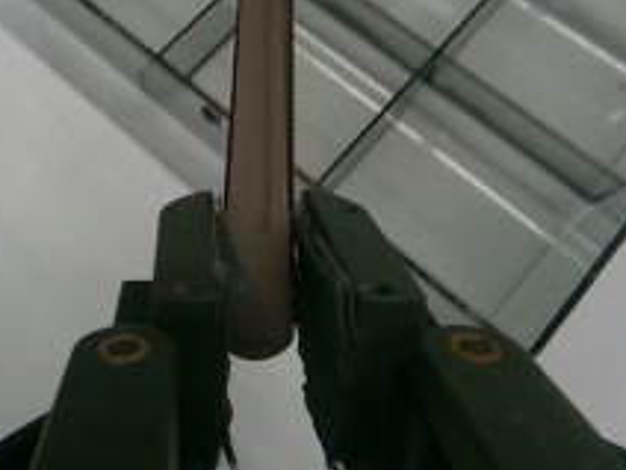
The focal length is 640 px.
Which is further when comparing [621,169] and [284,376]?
[621,169]

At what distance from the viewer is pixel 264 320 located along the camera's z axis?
89 millimetres

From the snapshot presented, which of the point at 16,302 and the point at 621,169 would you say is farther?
the point at 621,169

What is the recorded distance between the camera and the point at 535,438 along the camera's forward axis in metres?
0.061

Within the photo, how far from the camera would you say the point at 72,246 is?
0.186m

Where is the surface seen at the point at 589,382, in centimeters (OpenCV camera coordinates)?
(7.5, 4.1, 19.4)

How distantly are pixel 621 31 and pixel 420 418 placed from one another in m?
0.195

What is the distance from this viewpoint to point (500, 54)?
8.60 inches

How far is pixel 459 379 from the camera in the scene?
0.068 metres

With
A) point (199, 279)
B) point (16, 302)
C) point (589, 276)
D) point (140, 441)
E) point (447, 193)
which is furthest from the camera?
point (447, 193)

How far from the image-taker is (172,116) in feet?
0.657

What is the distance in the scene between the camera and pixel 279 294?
0.091 metres

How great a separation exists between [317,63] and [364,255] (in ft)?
0.449

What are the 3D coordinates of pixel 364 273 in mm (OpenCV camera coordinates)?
(6, 5, 80)

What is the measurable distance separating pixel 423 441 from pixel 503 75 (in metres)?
0.168

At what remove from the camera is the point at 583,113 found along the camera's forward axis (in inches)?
8.50

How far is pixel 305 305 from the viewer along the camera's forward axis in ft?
0.299

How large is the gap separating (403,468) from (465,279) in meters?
0.123

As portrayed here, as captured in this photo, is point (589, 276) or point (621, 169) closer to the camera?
point (589, 276)

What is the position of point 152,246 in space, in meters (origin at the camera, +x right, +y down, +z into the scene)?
(-0.049, 0.004, 0.189)

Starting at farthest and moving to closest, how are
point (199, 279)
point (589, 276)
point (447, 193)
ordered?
point (447, 193) → point (589, 276) → point (199, 279)

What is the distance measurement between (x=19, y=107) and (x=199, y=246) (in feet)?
0.466

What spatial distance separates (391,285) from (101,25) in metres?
0.122
